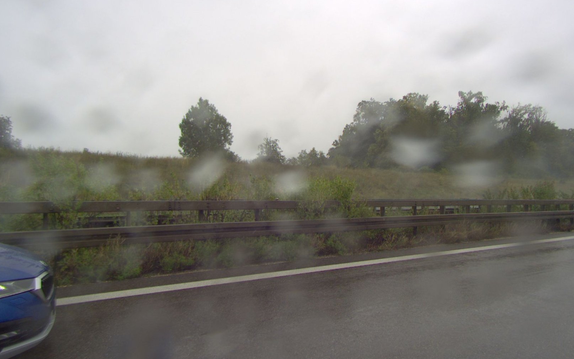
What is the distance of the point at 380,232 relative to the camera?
942 cm

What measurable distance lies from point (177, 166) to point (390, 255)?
3193 centimetres

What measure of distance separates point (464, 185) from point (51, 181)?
6199cm

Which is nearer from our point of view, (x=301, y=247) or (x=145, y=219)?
(x=145, y=219)

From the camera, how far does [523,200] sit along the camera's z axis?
14.0 metres

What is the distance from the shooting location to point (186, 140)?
5150 cm

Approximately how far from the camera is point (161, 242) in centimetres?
646

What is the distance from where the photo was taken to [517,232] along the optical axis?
12675mm

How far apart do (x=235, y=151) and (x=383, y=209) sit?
1396 inches

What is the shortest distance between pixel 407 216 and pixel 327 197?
259cm

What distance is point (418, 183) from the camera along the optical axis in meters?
53.4

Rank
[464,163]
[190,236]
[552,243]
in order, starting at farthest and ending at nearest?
[464,163] > [552,243] > [190,236]

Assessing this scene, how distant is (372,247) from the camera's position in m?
8.86

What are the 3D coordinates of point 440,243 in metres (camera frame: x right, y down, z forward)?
(4.21, 1.70, 9.80)

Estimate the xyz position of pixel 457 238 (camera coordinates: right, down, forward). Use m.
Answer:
(5.13, 1.72, 10.82)

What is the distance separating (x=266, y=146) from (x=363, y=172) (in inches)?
1143

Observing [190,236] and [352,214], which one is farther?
[352,214]

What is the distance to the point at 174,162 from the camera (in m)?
37.0

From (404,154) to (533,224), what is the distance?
69312 mm

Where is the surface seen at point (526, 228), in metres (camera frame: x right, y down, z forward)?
(8.73, 1.71, 13.24)

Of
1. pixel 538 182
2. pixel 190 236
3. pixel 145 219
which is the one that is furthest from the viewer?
pixel 538 182

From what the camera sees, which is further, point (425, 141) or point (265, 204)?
point (425, 141)

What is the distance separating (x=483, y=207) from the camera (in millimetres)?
12925
